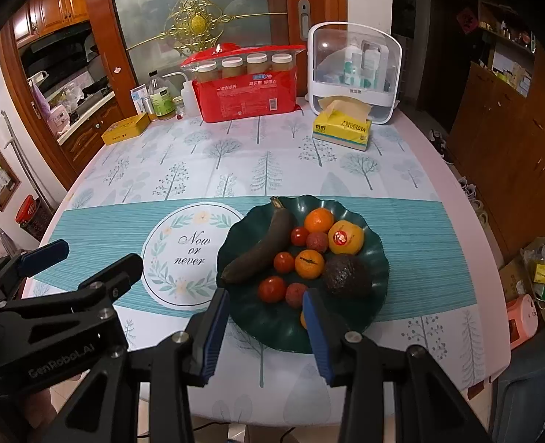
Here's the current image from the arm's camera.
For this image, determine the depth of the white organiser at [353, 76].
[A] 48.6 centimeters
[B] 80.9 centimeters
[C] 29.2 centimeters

[A]

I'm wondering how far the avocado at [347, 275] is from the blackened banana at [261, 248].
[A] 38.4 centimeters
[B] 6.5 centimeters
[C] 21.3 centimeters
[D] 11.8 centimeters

[D]

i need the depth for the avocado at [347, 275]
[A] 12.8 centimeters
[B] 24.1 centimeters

[B]

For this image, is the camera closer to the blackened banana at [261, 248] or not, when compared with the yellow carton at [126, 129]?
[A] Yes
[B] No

[A]

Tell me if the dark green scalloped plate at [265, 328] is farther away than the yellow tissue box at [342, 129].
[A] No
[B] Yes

[A]

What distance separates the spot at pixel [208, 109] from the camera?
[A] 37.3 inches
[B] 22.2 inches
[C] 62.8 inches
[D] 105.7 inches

[B]

